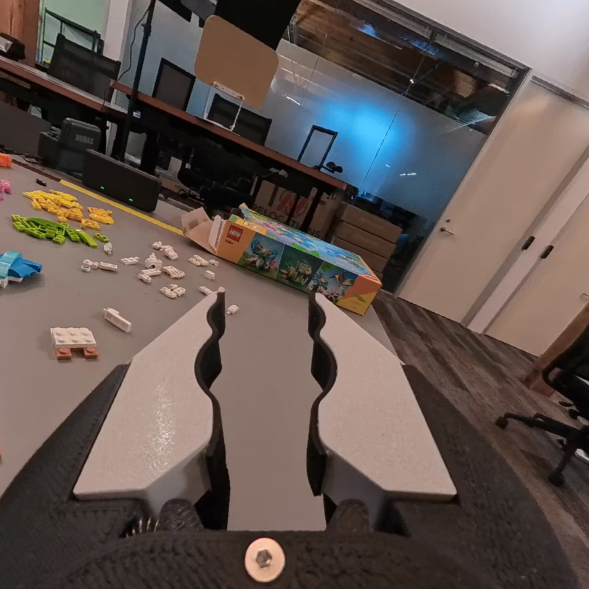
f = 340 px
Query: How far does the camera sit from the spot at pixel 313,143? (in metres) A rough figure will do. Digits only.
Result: 2.5
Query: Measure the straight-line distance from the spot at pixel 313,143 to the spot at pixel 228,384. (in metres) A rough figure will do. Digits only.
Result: 2.6
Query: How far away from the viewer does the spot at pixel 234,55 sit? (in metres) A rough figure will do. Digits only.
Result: 1.6
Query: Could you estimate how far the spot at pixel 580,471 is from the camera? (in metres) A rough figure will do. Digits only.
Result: 2.0
